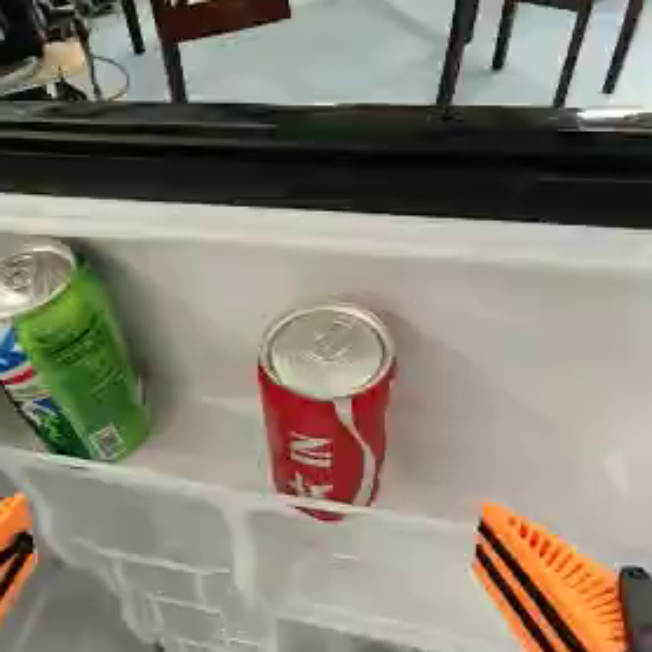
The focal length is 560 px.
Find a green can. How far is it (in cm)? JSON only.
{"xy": [57, 355], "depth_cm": 24.6}
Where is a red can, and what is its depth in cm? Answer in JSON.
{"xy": [327, 418], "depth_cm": 21.8}
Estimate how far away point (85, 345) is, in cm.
25.4
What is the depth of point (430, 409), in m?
0.287
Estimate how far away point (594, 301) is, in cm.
21.7
